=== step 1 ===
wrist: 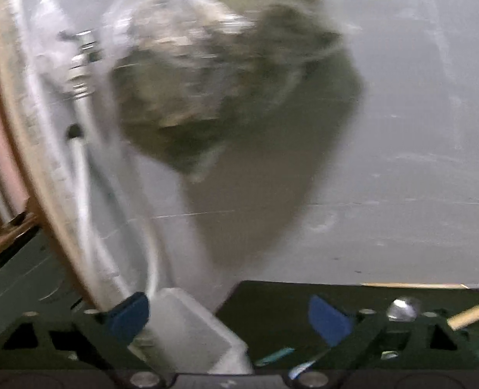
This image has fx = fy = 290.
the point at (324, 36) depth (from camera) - 24.9 centimeters
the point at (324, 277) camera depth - 44.3 centimeters
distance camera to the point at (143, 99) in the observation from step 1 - 25.1 centimeters
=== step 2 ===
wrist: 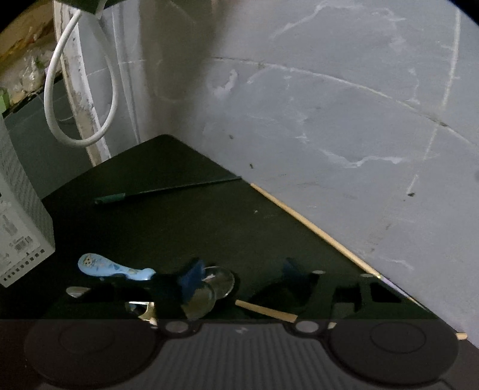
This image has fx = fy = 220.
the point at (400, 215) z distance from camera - 13.6 centimeters
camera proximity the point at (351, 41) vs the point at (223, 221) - the point at (351, 41)
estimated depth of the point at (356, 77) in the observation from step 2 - 11.3 centimeters
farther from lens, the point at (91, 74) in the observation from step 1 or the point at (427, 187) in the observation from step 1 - the point at (91, 74) in the observation from step 1
